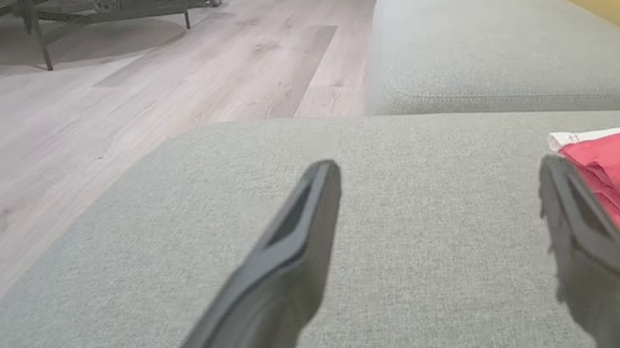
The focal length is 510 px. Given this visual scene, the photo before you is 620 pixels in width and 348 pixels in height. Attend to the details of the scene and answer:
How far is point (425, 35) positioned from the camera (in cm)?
92.6

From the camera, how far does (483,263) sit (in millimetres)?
323

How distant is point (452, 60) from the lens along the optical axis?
780mm

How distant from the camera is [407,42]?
919mm

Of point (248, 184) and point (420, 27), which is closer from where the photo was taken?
point (248, 184)

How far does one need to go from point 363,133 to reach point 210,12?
268.0 cm

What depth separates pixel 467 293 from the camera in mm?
305

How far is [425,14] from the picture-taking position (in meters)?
1.07

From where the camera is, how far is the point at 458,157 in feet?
1.48

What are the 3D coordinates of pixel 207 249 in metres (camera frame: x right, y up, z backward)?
(-0.069, -0.052, -0.387)

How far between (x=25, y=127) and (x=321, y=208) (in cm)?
175.7

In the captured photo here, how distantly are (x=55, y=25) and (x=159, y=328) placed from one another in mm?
2862

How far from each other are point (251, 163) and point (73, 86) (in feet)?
5.51

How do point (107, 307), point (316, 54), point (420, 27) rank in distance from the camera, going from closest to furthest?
1. point (107, 307)
2. point (420, 27)
3. point (316, 54)

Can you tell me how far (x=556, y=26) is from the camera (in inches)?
35.71

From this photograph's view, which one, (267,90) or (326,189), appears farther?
(267,90)

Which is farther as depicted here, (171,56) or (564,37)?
(171,56)

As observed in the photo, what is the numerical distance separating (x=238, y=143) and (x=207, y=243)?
0.588 ft

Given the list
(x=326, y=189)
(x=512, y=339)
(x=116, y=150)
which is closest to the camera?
(x=326, y=189)

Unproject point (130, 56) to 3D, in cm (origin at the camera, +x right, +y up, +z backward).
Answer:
(-71.9, 49.1, -226.6)

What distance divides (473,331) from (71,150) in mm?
1407

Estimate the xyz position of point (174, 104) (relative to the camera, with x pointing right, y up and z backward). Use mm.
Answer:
(-418, 224, -1736)

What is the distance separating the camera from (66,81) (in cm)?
201.4
